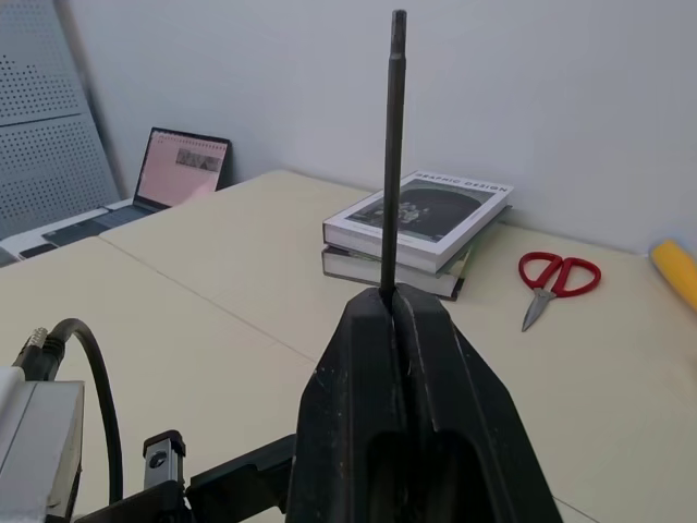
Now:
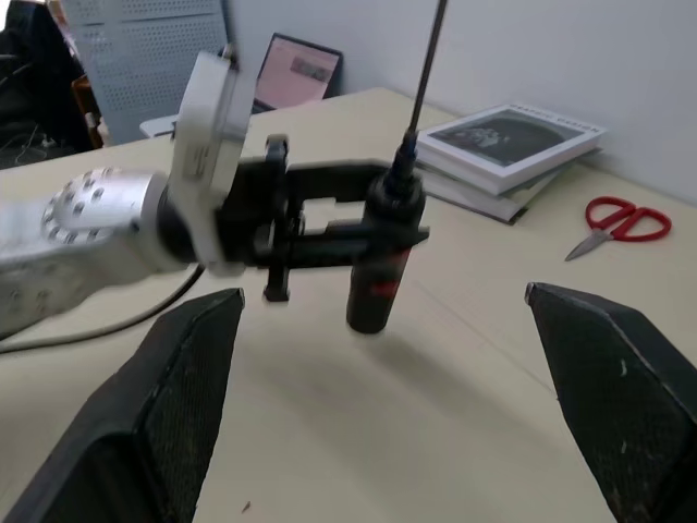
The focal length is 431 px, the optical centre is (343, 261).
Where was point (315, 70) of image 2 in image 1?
[203, 160]
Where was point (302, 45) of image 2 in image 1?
[185, 136]
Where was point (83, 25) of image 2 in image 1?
out of view
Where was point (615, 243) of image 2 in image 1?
[559, 301]
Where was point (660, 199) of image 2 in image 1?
[578, 247]
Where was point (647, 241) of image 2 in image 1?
[585, 293]
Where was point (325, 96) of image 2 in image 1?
[218, 186]
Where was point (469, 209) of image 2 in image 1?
hidden
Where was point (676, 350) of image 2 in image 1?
on the gripper
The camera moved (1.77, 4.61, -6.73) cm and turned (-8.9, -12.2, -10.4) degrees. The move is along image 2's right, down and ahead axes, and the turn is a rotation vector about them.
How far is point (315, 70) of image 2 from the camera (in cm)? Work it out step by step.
Same point in image 1: (203, 160)
Lens distortion: small
Without the rotation = (203, 160) rotated by (8.9, 12.2, 10.4) degrees = (321, 76)
Disparity in x = 321 - 315 = 6 px, too small to triangulate
Depth ≈ 105.9 cm
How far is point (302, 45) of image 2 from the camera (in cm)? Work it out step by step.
Same point in image 1: (185, 136)
Lens distortion: small
Without the rotation = (185, 136) rotated by (8.9, 12.2, 10.4) degrees = (307, 49)
Disparity in x = 307 - 302 = 5 px, too small to triangulate
Depth ≈ 109.6 cm
